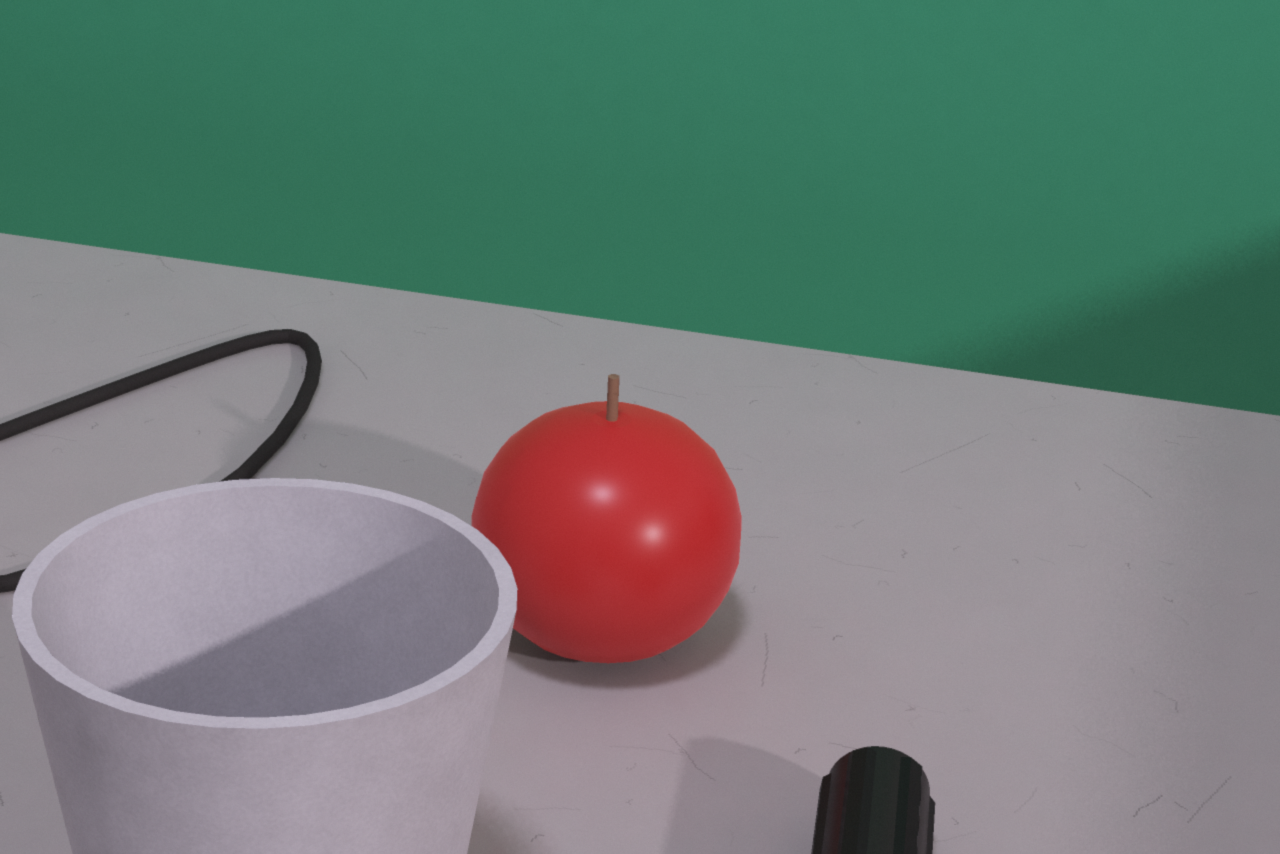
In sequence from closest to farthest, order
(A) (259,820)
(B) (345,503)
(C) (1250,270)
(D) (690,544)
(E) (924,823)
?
(A) (259,820) → (B) (345,503) → (E) (924,823) → (D) (690,544) → (C) (1250,270)

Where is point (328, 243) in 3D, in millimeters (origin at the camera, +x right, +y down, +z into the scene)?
(-107, -63, 846)

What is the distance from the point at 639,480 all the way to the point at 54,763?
0.525ft

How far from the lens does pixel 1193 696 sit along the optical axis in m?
0.544

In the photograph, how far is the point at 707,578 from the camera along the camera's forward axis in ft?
1.721

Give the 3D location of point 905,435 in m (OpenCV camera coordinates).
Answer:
(0.071, 0.002, 0.657)

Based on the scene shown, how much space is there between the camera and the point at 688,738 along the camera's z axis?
1.703 feet

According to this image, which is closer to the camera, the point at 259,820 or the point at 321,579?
the point at 259,820

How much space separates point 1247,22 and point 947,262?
0.398 feet

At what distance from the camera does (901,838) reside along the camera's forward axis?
454 millimetres

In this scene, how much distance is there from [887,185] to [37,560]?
43.2 centimetres

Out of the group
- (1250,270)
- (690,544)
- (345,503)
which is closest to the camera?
(345,503)

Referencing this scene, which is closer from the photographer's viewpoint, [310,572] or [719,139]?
[310,572]

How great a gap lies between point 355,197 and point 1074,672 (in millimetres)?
370

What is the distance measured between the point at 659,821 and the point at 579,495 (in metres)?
0.071

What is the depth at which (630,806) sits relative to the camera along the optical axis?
496mm

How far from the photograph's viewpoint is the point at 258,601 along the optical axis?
0.442m

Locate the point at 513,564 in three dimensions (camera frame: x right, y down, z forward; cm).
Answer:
(-2.7, 2.9, 52.0)

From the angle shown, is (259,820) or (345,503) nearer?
(259,820)

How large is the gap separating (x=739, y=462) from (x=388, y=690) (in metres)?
0.211

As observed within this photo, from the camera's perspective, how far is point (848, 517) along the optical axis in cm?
61.3

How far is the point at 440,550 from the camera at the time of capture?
42.8 cm

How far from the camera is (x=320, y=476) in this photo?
2.032 feet
